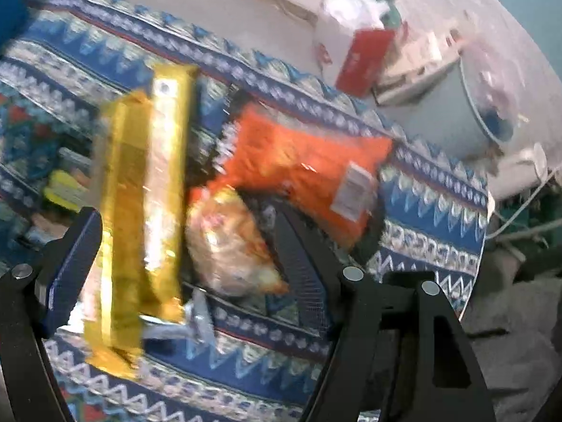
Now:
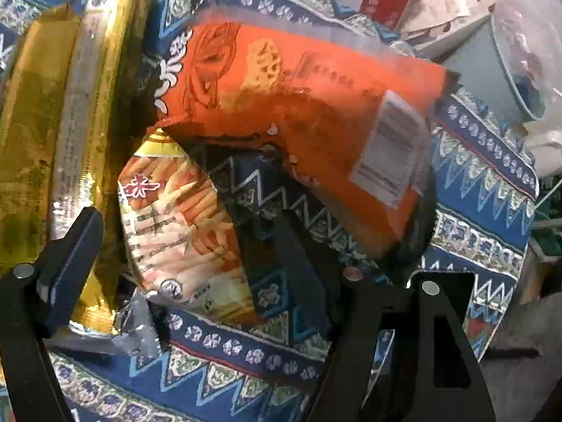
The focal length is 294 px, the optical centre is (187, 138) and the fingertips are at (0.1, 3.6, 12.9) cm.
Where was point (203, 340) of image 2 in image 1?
[240, 325]
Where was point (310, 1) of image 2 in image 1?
[307, 87]
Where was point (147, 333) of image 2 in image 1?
[202, 322]
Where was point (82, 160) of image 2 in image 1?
[167, 207]
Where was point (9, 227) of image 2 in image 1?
[120, 256]
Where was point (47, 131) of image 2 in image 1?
[141, 187]
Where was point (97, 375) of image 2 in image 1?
[161, 361]
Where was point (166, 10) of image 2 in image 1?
[206, 93]
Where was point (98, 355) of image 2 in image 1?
[162, 345]
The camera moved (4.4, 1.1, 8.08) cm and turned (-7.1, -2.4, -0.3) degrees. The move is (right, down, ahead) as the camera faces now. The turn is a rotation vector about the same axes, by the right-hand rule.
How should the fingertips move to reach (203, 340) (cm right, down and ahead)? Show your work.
Same point in image 1: (240, 325)
Lens distortion: too large to triangulate
Estimated depth ≈ 14.6 cm
Right of the camera ≈ 1.0 cm
Down from the camera ≈ 12.1 cm
From the fingertips = (right, down, depth) - fingertips = (1.0, 12.1, 14.6) - (0.1, 3.6, 12.9) = (0.9, 8.5, 1.7) cm
If I closed now, would that point be between the fingertips? no
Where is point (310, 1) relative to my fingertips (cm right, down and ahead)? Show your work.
Same point in image 1: (307, 87)
Lens distortion: too large to triangulate
Estimated depth ≈ 16.6 cm
Right of the camera ≈ 8.2 cm
Down from the camera ≈ -9.1 cm
From the fingertips = (right, down, depth) - fingertips = (8.2, -9.1, 16.6) - (0.1, 3.6, 12.9) = (8.1, -12.7, 3.7) cm
If I closed now, would that point be between the fingertips? no
